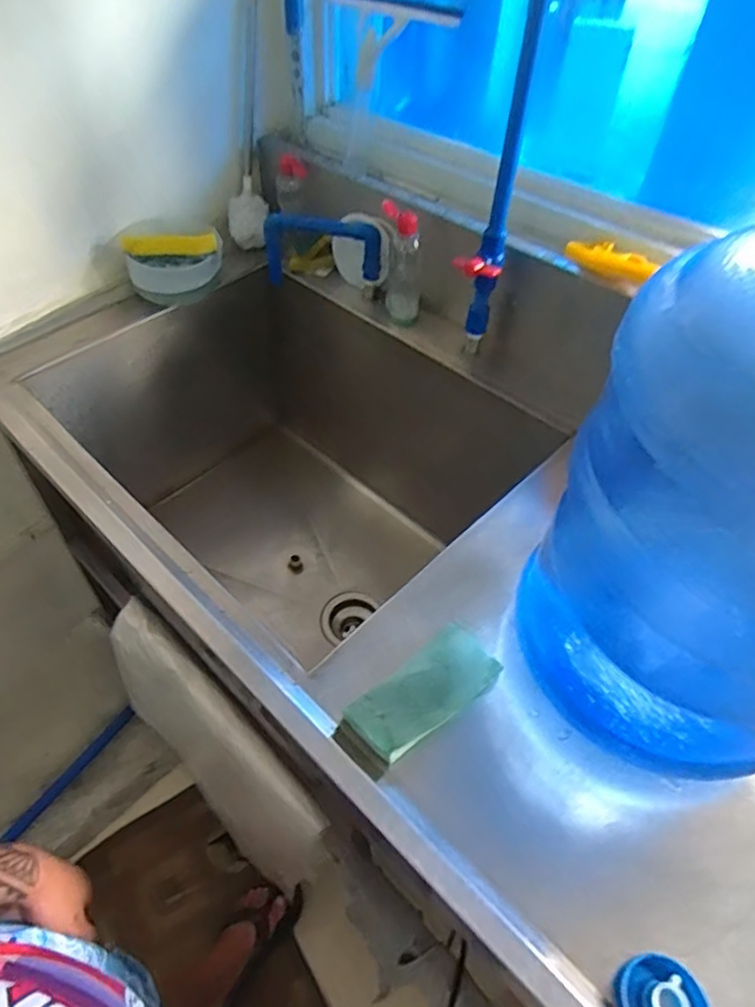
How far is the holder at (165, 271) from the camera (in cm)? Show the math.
Edge pixels: (123, 259), (223, 259)
Real size ~ 15.5 cm
Size in pixels = 223 - 123 = 100 px
Focal length ~ 620 px
Distance = focal length * real size / size in pixels = 620 * 15.5 / 100 = 96.1 cm
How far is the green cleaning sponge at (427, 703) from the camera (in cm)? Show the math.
Edge pixels: (348, 754), (482, 646)
Real size ~ 15.8 cm
Size in pixels = sqrt((482 - 348)**2 + (754 - 646)**2) = 172 px
Distance = focal length * real size / size in pixels = 620 * 15.8 / 172 = 57.0 cm
